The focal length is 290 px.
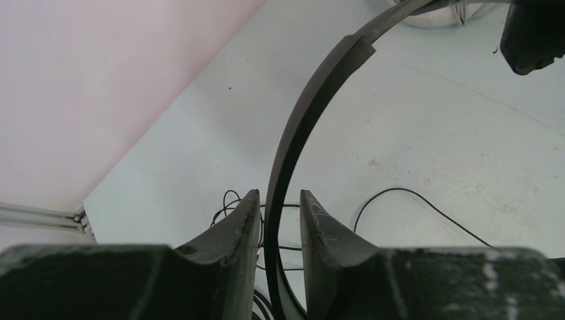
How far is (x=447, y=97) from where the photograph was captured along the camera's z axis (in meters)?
0.418

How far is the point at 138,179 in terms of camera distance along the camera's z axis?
61.5cm

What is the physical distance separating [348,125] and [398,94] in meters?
0.092

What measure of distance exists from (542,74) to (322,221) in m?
0.456

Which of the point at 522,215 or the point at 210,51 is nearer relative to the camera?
the point at 522,215

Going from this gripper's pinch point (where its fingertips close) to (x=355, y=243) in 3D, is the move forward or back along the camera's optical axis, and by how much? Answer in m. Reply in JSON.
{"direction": "back", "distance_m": 0.069}

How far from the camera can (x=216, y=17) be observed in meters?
0.599

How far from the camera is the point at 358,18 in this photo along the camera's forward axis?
0.525 meters

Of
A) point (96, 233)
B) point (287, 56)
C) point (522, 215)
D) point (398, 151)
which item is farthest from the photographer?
point (96, 233)

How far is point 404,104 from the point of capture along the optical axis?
17.34 inches

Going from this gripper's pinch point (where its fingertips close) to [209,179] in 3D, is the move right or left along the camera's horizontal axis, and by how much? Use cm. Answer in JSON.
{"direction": "left", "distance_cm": 13.9}

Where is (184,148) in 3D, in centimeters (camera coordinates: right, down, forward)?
(-20.8, -2.6, 59.3)

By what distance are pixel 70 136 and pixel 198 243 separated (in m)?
0.635

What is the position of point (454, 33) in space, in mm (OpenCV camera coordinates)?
(267, -199, 445)

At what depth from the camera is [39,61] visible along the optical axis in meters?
0.463

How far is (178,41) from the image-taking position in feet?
1.915

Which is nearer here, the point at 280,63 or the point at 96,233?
the point at 280,63

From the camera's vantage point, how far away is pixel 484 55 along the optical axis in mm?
417

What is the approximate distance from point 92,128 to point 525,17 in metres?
0.684

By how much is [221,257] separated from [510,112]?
1.499 ft

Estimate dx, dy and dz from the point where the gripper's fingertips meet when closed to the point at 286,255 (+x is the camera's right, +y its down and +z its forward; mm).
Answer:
(5, 126, 287)

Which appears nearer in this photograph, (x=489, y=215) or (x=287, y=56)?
(x=489, y=215)

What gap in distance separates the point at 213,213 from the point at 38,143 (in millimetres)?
363

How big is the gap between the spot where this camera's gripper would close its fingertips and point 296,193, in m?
0.316

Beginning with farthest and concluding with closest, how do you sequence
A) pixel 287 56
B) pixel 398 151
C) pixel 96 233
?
pixel 96 233 > pixel 287 56 > pixel 398 151

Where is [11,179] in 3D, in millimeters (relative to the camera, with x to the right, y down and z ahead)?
(-526, 37, 547)

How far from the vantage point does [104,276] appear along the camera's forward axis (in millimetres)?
32
